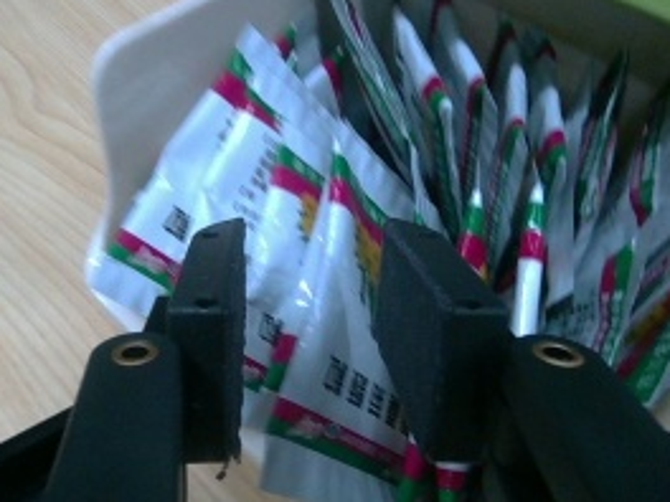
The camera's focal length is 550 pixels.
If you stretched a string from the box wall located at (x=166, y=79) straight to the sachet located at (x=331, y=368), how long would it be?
80 mm.
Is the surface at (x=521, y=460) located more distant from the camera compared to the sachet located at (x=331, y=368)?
No.
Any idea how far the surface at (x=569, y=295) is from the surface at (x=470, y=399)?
61 mm.
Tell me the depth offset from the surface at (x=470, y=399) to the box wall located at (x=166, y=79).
52 mm.
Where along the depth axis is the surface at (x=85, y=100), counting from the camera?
262 mm.
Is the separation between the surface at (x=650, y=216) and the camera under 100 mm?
No.
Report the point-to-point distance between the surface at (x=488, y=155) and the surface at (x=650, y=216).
38 mm.
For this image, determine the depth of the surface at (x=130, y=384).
62 mm.
